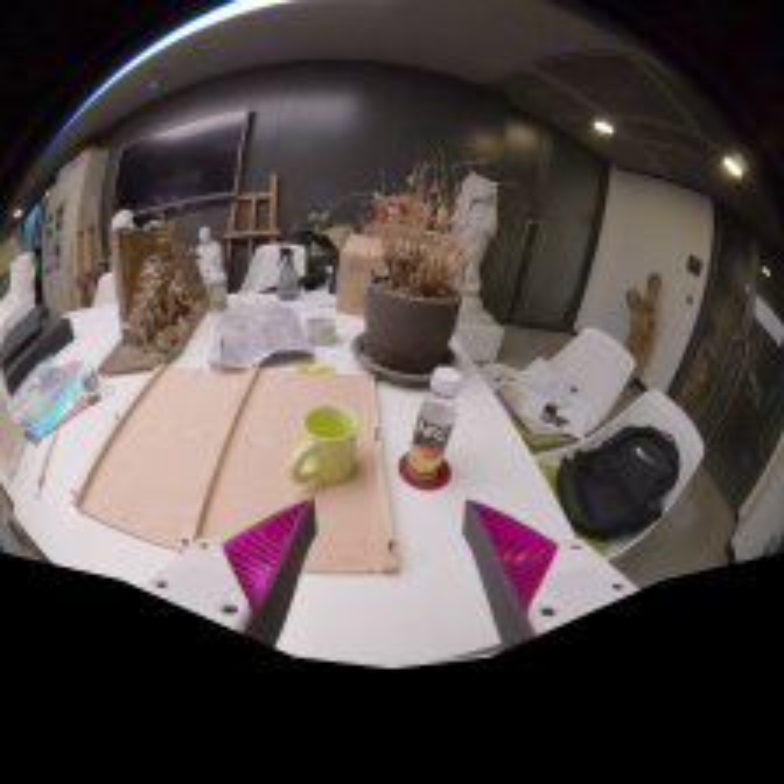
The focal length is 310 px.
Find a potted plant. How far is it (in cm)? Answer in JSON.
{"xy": [411, 313], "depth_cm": 62.7}
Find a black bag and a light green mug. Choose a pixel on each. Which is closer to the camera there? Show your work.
Black bag: at (617, 488), depth ≈ 69.7 cm
Light green mug: at (330, 446), depth ≈ 40.0 cm
Comparison: 40.0 < 69.7
Closer to the camera: light green mug
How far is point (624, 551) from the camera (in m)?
0.628
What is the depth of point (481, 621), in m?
0.288
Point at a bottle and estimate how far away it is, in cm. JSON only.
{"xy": [435, 418], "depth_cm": 40.8}
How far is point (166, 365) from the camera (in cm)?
62.2
